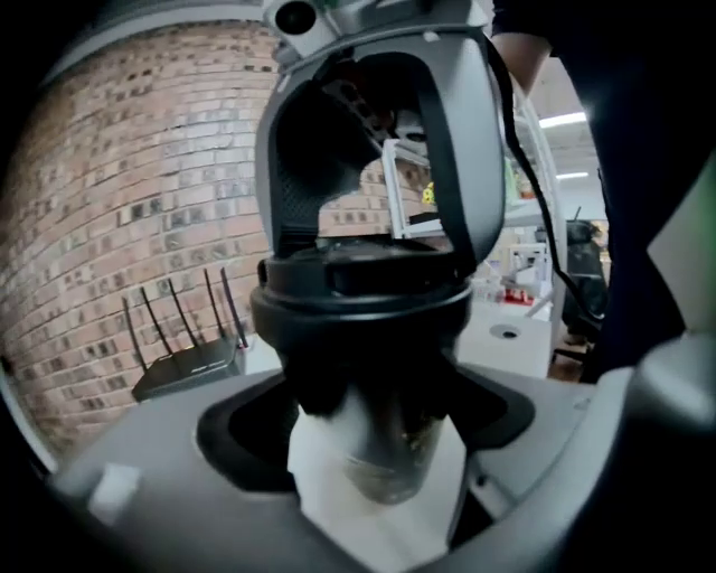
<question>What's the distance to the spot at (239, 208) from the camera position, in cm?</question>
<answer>About 41.5 cm.</answer>
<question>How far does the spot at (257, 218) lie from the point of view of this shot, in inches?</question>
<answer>The depth is 17.6 in.</answer>
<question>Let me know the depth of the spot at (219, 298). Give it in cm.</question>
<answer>It's roughly 40.4 cm from the lens.</answer>
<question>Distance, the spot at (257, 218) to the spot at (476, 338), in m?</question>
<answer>My estimate is 0.648 m.</answer>
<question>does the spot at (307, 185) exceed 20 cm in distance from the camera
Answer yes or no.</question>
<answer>no</answer>
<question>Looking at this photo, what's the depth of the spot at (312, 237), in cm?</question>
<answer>Around 11.1 cm.</answer>
